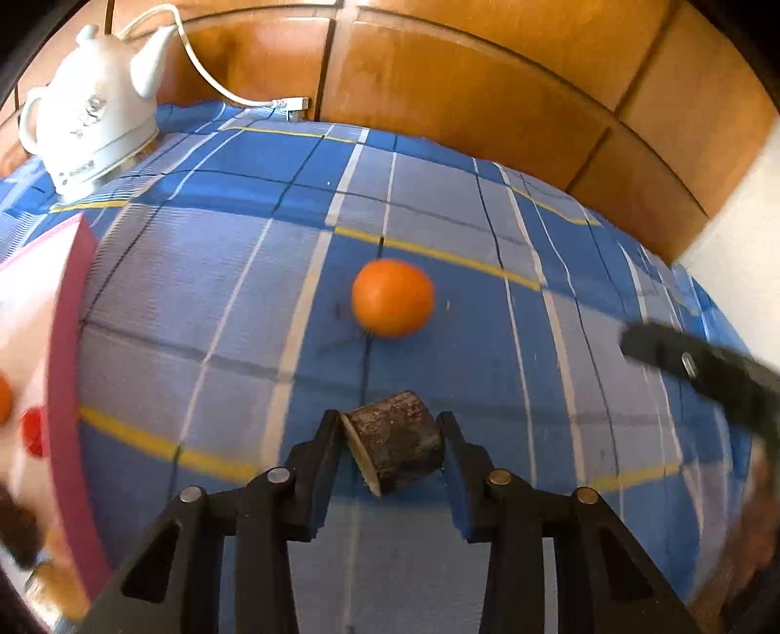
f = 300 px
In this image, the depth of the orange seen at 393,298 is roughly 5 inches.
